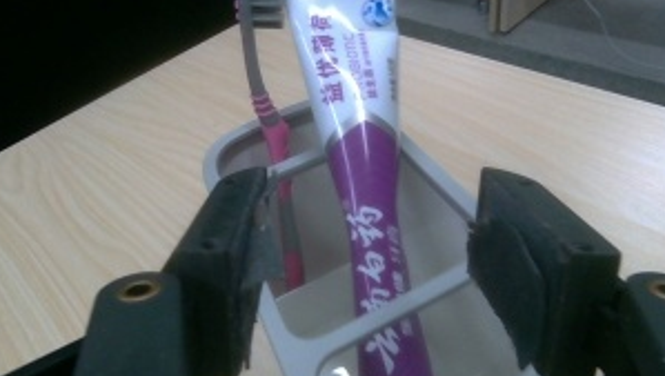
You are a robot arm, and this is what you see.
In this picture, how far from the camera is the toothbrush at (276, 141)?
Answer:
20.4 centimeters.
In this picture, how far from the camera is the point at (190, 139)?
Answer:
40.8 centimeters.
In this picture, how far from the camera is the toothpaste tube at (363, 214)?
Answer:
16.4 centimeters.
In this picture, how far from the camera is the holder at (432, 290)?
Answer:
14.1 centimeters.
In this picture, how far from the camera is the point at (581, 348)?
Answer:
7.3 centimeters.
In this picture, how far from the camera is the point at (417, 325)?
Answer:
14.6 centimeters.
